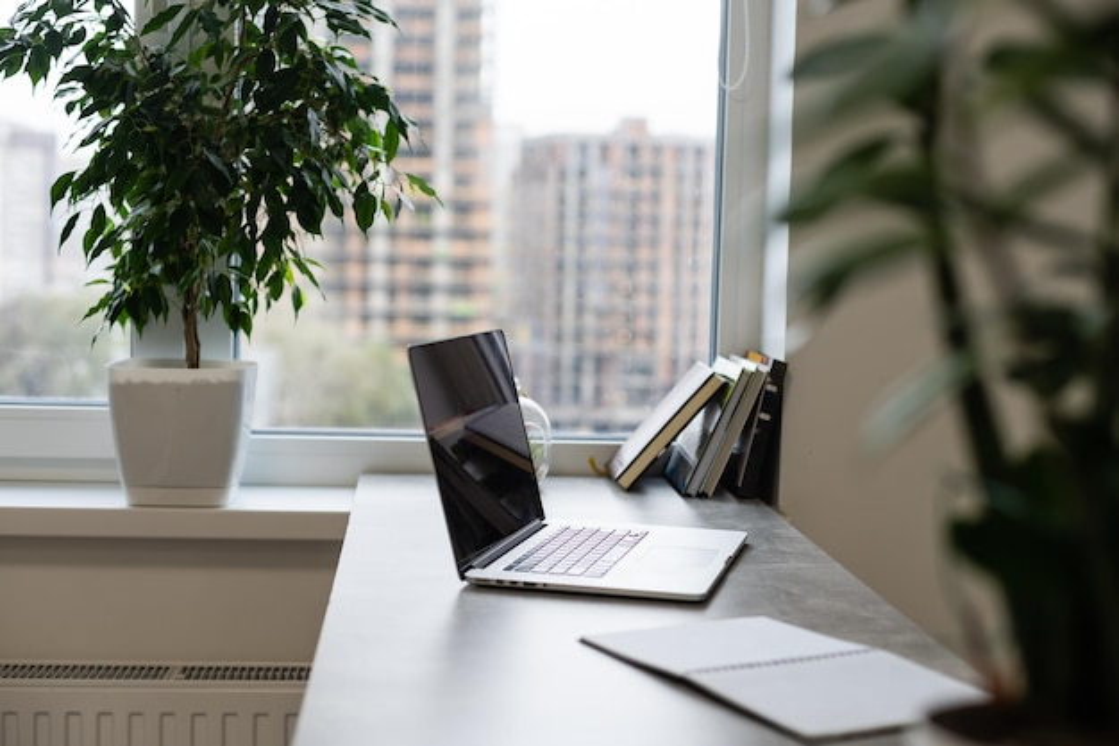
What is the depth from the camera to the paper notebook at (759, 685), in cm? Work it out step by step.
Opposite edges: (583, 638), (983, 695)
Physical size parallel to the image plane ≈ 35.6 cm
Size in the image = √((983 − 583)² + (695 − 638)²) = 404 px
Focal length ≈ 1490 px
Depth = focal length × physical size ÷ size in the image = 1490 × 35.6 ÷ 404 = 131.3 cm
